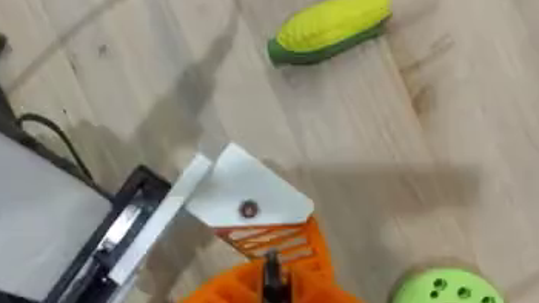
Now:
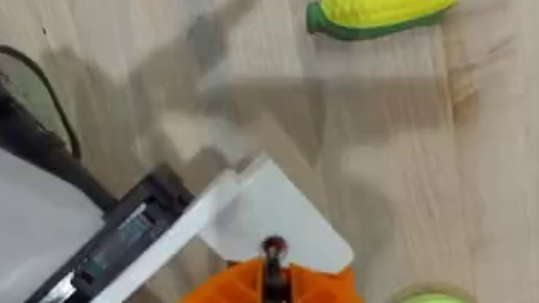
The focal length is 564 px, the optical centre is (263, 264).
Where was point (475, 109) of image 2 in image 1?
[431, 98]
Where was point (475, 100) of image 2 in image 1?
[429, 91]
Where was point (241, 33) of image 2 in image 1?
[219, 77]
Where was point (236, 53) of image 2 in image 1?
[218, 92]
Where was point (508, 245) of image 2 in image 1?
[494, 210]
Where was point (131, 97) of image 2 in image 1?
[140, 147]
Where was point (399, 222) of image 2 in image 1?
[388, 208]
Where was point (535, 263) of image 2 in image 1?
[523, 222]
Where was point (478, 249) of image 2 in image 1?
[466, 220]
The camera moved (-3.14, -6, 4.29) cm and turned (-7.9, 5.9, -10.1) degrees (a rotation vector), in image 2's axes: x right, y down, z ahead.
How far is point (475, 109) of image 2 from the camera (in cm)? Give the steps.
Same point in image 1: (431, 98)
Lens distortion: small
With the camera's turn undone = (431, 98) rotated by (7.9, -5.9, 10.1) degrees = (410, 44)
Disparity in x = 410 - 475 = -65 px
Pixels from centre = 410 - 263 = 147 px
Depth = (focal length × move right - pixels from centre × move ahead) / disparity = (564 × (-3.14) - 147 × 4.29) / (-65) = (-1770.96 - 630.63) / (-65) = -2401.59 / (-65) = 36.9 cm
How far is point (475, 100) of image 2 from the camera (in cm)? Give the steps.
Same point in image 1: (429, 91)
Lens distortion: small
With the camera's turn undone = (429, 91) rotated by (7.9, -5.9, 10.1) degrees = (409, 36)
Disparity in x = 409 - 475 = -66 px
Pixels from centre = 409 - 263 = 146 px
Depth = (focal length × move right - pixels from centre × move ahead) / disparity = (564 × (-3.14) - 146 × 4.29) / (-66) = (-1770.96 - 626.34) / (-66) = -2397.3 / (-66) = 36.3 cm
